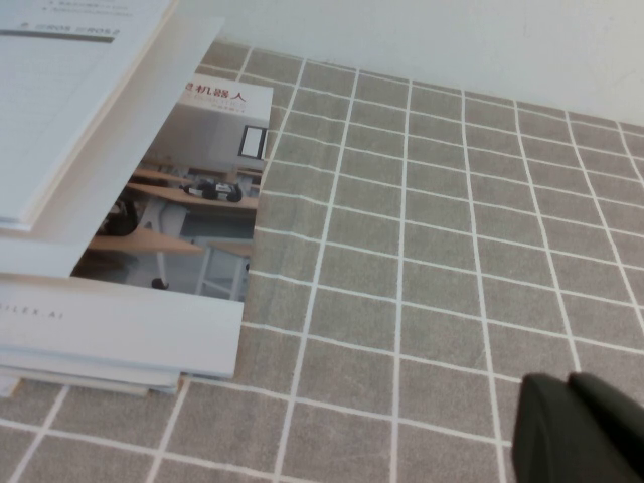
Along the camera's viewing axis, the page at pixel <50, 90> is 30 cm out.
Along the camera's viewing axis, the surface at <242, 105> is 46 cm out.
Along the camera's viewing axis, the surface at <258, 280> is 33 cm out.
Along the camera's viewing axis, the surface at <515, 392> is 31 cm out.
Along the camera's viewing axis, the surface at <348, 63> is 54 cm out.
